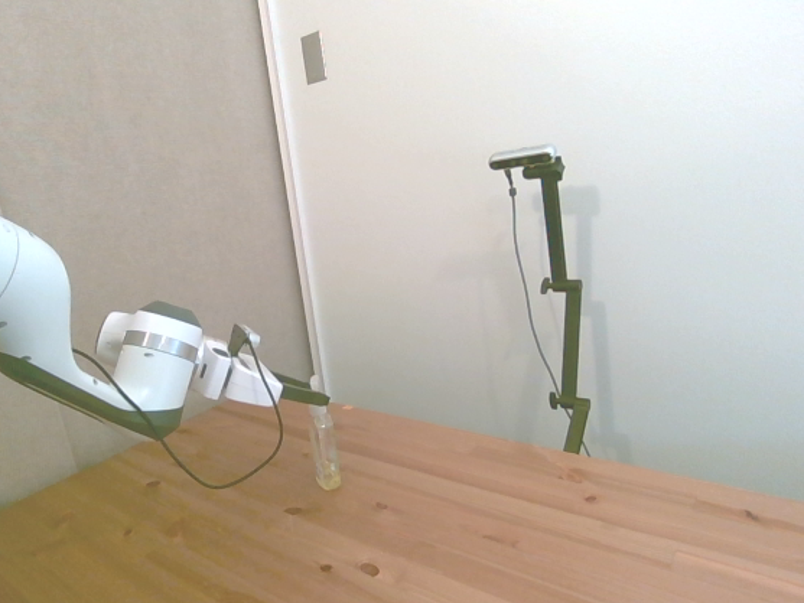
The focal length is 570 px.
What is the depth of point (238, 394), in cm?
80.1
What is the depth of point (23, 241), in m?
0.542
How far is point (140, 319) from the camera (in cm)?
73.5
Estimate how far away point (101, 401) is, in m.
0.652
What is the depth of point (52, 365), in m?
0.590
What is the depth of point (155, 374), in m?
0.715
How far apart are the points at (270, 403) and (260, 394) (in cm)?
2.0
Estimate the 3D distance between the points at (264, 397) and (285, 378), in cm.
13.7
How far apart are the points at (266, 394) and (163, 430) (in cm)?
15.1
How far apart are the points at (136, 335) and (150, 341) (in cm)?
2.3
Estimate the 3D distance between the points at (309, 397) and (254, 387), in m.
0.123
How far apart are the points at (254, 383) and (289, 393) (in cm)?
9.1
